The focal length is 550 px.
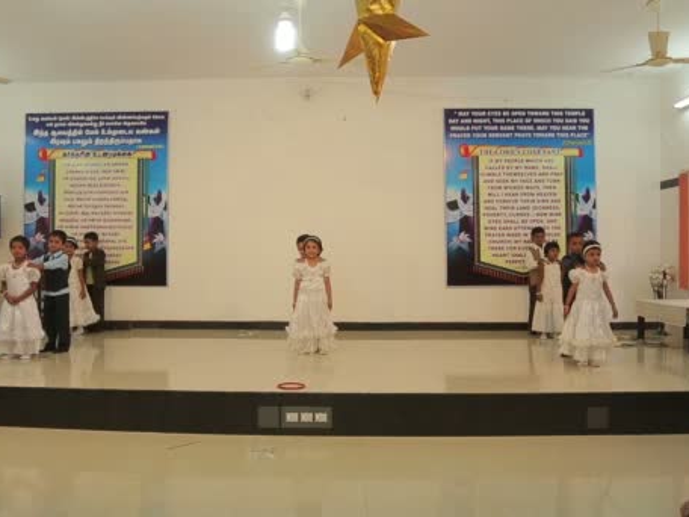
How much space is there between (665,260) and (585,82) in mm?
2772

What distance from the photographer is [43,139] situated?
25.9 ft

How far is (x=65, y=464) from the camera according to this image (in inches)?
130

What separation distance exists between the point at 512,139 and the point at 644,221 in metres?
2.23

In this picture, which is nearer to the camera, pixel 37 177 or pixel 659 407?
pixel 659 407

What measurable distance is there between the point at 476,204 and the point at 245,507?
19.6ft

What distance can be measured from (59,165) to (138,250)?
1.70 meters

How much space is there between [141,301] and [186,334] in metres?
1.06

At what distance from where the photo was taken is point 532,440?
3.91 m

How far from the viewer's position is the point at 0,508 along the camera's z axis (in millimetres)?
2723

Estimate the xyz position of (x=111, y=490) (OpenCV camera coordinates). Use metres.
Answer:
(-1.28, 1.27, 2.97)

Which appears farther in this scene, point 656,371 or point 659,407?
point 656,371

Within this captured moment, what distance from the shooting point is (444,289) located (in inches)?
310

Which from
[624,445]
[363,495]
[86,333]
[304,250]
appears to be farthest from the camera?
[86,333]

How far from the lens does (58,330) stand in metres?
5.83

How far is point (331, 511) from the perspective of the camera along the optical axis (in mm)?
2783

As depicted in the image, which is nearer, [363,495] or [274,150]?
[363,495]

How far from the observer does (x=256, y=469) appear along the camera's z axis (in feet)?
10.8

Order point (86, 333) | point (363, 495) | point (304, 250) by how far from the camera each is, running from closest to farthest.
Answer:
point (363, 495) < point (304, 250) < point (86, 333)

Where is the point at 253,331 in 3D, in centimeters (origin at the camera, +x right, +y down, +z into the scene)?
(-128, 102, 766)

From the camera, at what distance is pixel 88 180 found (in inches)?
309

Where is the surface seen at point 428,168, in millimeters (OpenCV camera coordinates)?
(1189, -1282, 7924)

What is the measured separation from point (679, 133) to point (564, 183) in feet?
5.11
